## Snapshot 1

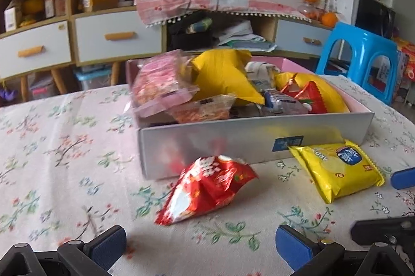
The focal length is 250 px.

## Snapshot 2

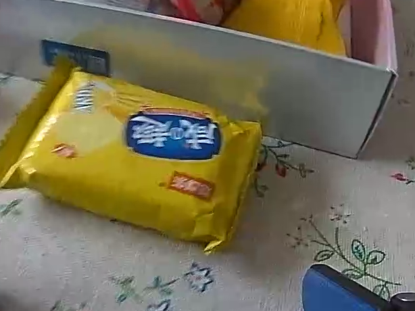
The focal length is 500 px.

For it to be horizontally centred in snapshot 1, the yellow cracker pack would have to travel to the left.
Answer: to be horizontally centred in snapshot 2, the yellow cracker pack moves right.
